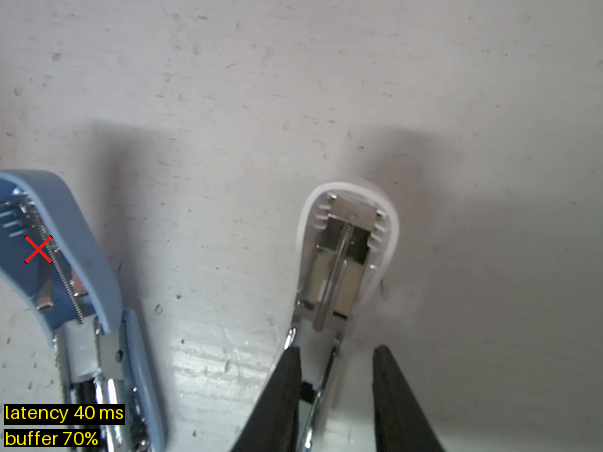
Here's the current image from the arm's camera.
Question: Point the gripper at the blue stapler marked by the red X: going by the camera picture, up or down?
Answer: Up.

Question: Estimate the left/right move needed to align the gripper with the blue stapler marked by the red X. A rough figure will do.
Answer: 10 centimeters left.

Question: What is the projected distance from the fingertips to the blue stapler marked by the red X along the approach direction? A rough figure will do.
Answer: Approx. 3 centimeters.

